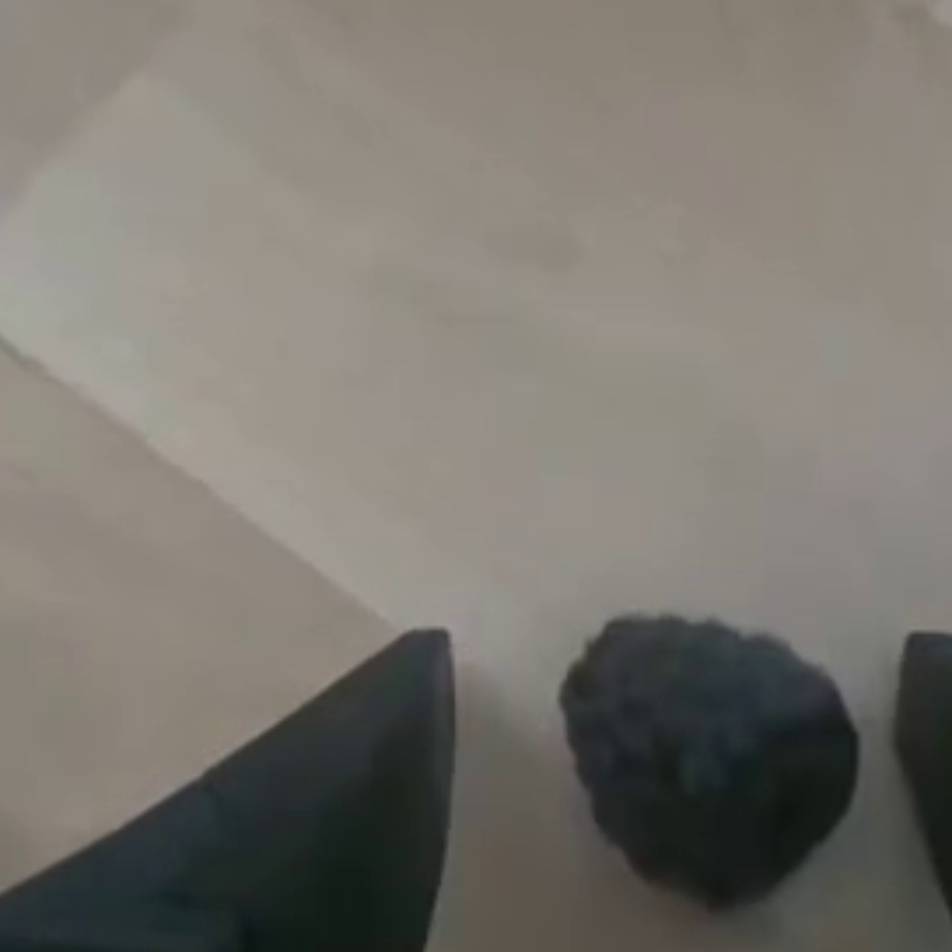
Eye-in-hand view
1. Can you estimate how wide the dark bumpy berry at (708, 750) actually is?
2.8 centimetres.
